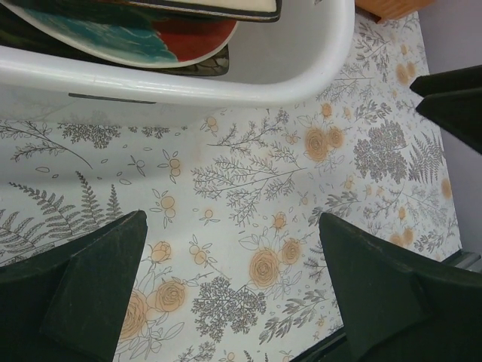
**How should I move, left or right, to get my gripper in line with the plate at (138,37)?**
Aligning the TCP with the plate at (138,37) requires a shift to the left.

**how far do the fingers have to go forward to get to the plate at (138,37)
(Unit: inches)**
Looking down the gripper's axis, the fingertips are behind the plate at (138,37) by 5.0 inches.

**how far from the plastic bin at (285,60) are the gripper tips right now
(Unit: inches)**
The plastic bin at (285,60) is located 5.1 inches from the end effector's fingertips.

